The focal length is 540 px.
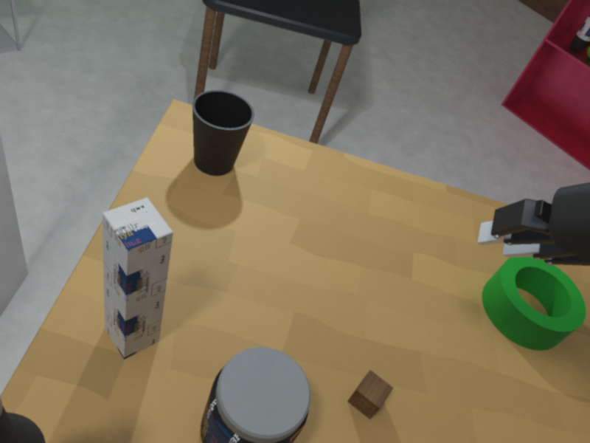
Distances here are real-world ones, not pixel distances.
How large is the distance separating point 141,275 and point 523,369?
475mm

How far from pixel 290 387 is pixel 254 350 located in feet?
0.149

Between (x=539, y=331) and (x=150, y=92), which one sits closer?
(x=539, y=331)

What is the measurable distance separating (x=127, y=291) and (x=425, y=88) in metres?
2.048

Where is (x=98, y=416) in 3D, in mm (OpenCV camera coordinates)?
(-182, 180, 498)

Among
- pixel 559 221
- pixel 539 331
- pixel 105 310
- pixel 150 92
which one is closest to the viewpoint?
pixel 559 221

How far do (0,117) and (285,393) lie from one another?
1474 mm

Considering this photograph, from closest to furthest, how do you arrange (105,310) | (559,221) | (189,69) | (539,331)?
1. (559,221)
2. (105,310)
3. (539,331)
4. (189,69)

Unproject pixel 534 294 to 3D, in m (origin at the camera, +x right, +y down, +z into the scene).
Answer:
(0.327, 0.100, 0.738)

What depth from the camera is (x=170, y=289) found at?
23.81 inches

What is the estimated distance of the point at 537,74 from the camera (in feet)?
7.706

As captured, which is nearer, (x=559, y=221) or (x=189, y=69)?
(x=559, y=221)

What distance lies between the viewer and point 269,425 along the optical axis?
432 mm

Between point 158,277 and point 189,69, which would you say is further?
point 189,69

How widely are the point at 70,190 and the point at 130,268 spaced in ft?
3.751

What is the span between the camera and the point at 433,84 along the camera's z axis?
231.3cm

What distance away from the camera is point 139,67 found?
188.5 cm

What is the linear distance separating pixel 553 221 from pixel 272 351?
0.251 meters

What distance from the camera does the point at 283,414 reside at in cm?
44.1

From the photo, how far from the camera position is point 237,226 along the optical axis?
0.689 m

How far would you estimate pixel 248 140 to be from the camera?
0.804 metres

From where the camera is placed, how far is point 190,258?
63.9cm

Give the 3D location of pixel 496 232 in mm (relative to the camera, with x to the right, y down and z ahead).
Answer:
(155, 9, 415)
